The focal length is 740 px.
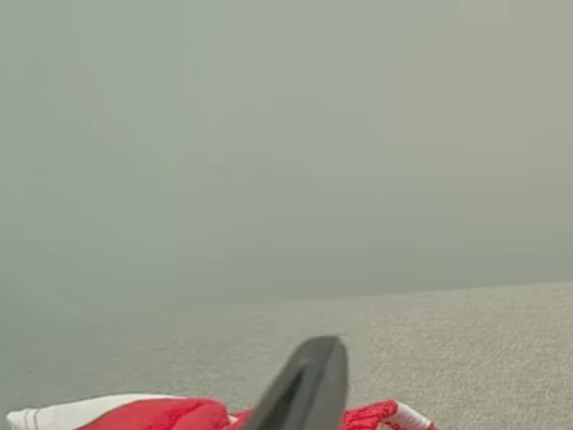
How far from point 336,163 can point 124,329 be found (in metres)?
0.316

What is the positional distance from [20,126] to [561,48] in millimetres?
654

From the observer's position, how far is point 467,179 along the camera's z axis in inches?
30.18

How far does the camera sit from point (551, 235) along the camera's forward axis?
0.746 m

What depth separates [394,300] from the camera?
0.517 metres

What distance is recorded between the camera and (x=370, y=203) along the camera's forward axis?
0.828 metres

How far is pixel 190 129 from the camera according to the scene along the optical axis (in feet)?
2.929

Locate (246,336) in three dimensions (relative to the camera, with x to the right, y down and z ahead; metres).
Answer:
(-0.026, 0.084, 0.523)

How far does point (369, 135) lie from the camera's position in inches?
31.37

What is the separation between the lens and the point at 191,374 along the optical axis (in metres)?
0.487

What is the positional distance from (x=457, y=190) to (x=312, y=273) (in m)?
0.215

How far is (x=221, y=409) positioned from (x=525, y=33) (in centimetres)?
49.0

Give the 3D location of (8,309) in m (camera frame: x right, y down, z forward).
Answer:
(-0.382, 0.138, 1.149)

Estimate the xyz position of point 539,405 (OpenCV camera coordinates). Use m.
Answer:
(0.119, 0.091, 0.332)

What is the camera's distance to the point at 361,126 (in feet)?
2.621

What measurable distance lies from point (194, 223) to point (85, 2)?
263 millimetres

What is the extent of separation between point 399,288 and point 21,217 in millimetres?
512

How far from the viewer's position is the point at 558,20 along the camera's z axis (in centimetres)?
66.8
